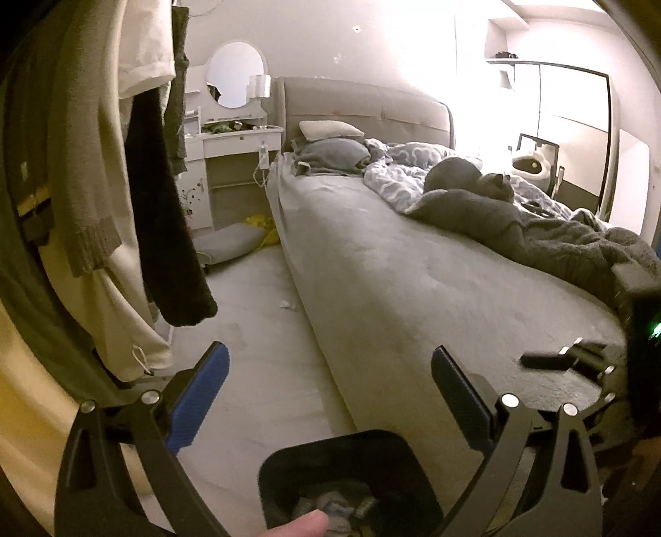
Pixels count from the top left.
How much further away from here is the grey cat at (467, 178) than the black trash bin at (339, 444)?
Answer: About 30.0 centimeters.
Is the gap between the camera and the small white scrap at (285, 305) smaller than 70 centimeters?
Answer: Nope.
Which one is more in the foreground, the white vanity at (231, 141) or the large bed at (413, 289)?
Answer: The large bed.
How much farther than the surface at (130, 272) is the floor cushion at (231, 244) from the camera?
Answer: About 91.6 centimeters.
